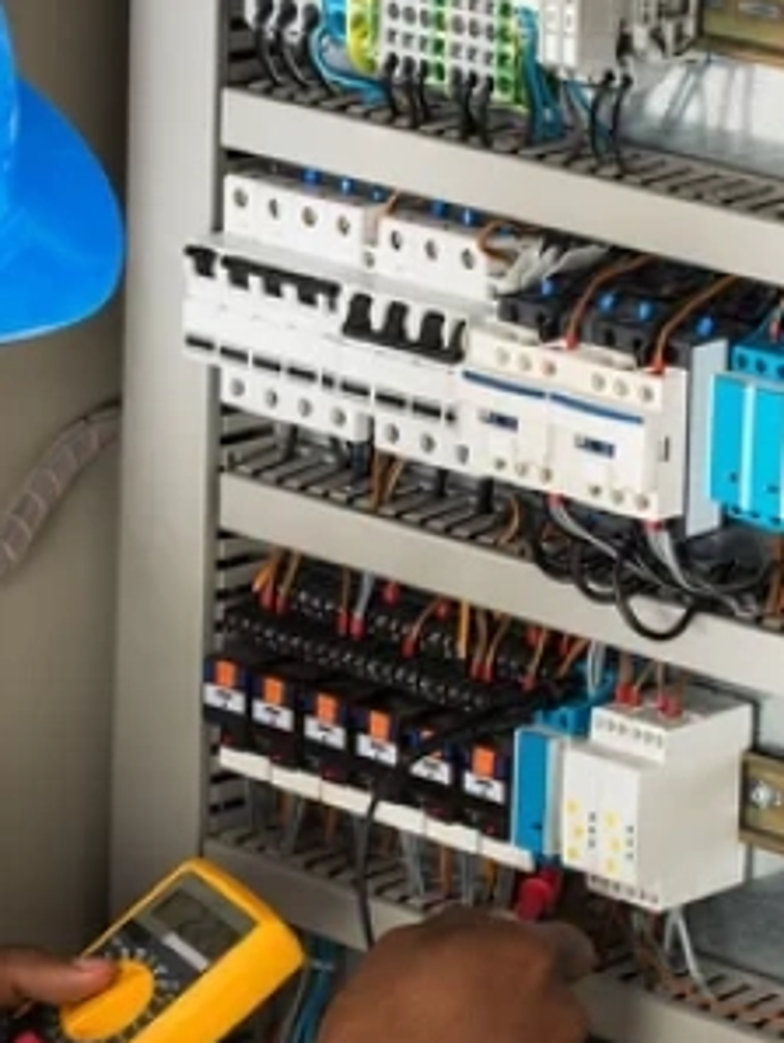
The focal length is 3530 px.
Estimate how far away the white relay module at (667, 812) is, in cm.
210.9
